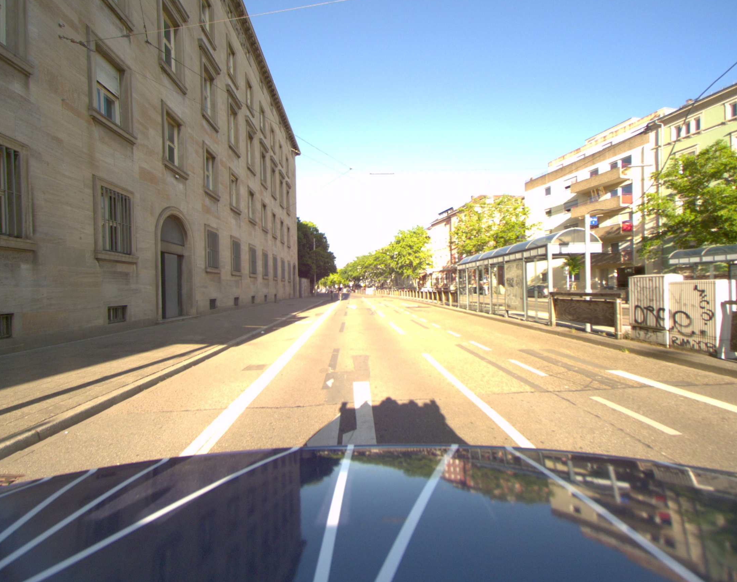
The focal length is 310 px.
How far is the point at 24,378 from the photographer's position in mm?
5150

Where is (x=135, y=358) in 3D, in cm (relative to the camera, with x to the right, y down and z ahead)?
(-547, 158, 686)

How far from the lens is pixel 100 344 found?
8.07 m

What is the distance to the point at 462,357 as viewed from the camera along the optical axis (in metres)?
7.08

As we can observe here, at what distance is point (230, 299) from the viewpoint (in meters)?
18.1

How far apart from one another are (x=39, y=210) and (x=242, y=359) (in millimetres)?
5996

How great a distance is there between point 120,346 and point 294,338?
477 centimetres

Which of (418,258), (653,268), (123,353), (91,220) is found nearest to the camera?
(123,353)

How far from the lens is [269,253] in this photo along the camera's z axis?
88.8 feet

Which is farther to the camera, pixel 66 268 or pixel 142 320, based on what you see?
pixel 142 320

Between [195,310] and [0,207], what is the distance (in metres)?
7.99

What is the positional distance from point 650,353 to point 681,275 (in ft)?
100

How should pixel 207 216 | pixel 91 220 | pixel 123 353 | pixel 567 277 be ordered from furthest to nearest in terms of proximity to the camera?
pixel 567 277, pixel 207 216, pixel 91 220, pixel 123 353

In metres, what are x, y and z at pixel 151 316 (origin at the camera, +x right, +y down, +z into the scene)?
(-8.04, 0.92, 10.89)

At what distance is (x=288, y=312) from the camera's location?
64.5 ft

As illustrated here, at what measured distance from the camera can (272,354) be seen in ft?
25.8

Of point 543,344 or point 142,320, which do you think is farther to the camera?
point 142,320

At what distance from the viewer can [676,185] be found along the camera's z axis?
23256 millimetres

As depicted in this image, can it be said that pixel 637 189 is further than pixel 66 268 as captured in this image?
Yes

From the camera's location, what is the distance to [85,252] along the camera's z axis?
811 cm

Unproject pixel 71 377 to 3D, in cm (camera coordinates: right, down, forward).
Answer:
(-545, 158, 530)

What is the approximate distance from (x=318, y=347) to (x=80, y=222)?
7.39 metres

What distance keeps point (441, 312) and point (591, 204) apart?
27722 mm
